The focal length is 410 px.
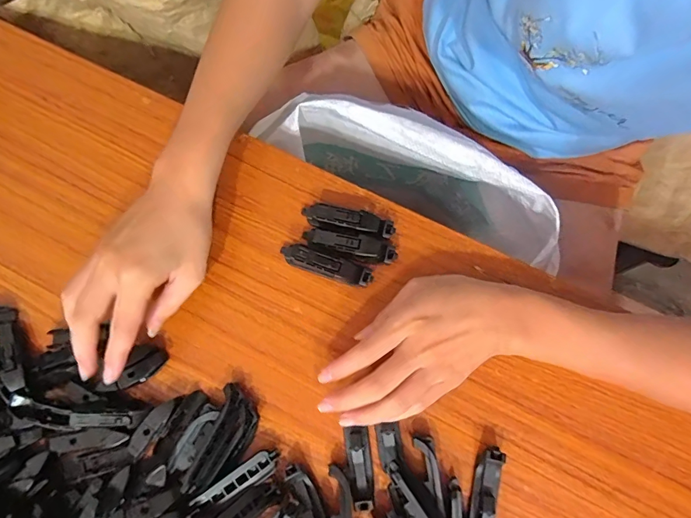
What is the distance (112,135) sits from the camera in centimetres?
36.5

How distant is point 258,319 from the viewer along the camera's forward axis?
0.327 m

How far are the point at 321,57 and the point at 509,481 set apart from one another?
532 millimetres

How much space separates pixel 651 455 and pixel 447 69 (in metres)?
0.424

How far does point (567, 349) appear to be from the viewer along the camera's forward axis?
281mm

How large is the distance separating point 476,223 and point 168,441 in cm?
41.5

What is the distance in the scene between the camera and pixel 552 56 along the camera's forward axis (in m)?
0.294

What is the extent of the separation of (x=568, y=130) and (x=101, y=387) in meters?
0.494

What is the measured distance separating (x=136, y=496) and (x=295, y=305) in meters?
0.172

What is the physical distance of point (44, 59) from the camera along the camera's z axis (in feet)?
1.250

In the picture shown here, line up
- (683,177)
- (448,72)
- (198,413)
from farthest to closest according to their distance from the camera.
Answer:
(683,177)
(448,72)
(198,413)

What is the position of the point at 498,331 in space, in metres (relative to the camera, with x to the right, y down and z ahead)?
(0.106, 0.050, 0.283)

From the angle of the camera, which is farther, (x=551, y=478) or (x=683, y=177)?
(x=683, y=177)

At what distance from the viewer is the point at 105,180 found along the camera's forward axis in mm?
355

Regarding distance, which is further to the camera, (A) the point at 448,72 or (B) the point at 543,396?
(A) the point at 448,72

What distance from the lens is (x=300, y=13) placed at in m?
0.332

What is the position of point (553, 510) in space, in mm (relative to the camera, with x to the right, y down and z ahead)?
(149, 180, 294)

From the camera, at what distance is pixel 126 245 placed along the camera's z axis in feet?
0.894

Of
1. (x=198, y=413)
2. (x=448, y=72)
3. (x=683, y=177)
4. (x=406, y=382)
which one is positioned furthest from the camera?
(x=683, y=177)

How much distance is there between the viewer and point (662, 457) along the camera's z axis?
0.296 meters

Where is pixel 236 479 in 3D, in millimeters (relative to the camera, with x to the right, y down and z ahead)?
(-78, 157, 292)

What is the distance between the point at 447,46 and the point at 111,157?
1.245ft

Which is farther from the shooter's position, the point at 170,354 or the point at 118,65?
the point at 118,65
